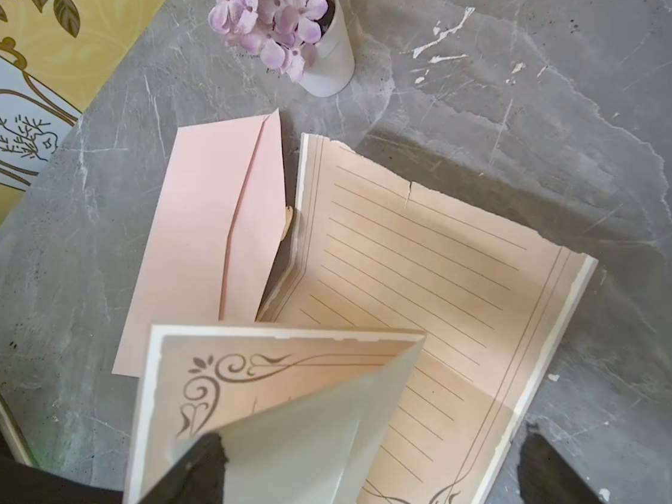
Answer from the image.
**remaining end effector advance to the paper seen at (219, 216)?
A. 659 mm B. 251 mm C. 407 mm**
B

**If you want to line up with the paper seen at (219, 216), is it a left or a right move?
A. left B. right**
A

